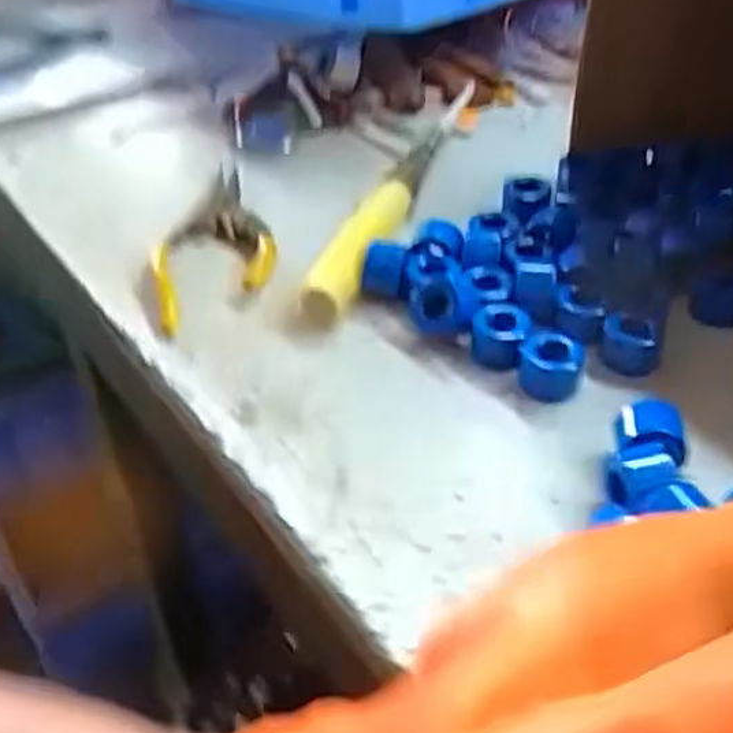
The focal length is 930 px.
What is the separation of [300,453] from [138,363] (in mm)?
104

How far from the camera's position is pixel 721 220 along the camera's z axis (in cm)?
46.5

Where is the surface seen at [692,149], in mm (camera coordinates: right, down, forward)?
(195, -129, 541)

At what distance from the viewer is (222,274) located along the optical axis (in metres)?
0.48

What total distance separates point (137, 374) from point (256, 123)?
0.25m

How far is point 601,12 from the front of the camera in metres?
0.54

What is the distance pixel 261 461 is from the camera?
1.232 feet

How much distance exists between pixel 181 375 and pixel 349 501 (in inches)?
4.31

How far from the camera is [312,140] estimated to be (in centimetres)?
60.7

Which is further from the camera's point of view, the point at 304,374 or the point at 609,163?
the point at 609,163

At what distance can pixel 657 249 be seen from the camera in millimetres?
450

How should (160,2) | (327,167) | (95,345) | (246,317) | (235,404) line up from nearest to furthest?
(235,404), (246,317), (95,345), (327,167), (160,2)

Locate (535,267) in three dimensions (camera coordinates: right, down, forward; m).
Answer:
(0.080, -0.047, 0.437)

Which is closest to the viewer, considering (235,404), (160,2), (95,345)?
(235,404)

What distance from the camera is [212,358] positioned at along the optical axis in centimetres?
42.4

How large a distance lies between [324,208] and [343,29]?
18.4 cm

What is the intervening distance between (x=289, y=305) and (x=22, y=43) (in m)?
0.51

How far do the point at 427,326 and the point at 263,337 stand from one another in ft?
0.25

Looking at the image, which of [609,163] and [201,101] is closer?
[609,163]

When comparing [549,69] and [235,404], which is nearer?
[235,404]

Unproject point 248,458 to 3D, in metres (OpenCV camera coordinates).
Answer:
(-0.047, 0.037, 0.375)

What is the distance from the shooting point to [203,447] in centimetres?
39.5

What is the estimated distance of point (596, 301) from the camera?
424 mm
